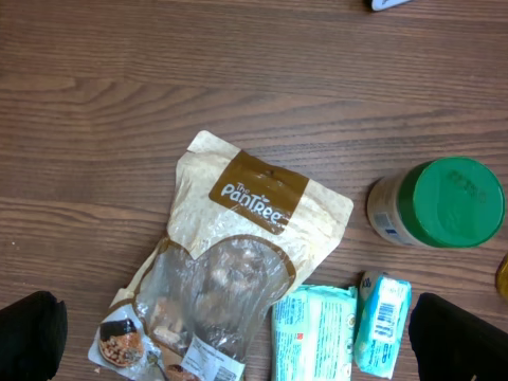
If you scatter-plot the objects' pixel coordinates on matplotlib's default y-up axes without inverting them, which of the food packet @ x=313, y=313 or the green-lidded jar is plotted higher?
the food packet
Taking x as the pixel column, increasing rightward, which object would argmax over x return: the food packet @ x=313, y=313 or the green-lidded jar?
the green-lidded jar
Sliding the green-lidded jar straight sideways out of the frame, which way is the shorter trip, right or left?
right
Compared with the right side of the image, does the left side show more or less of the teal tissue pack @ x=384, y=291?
less
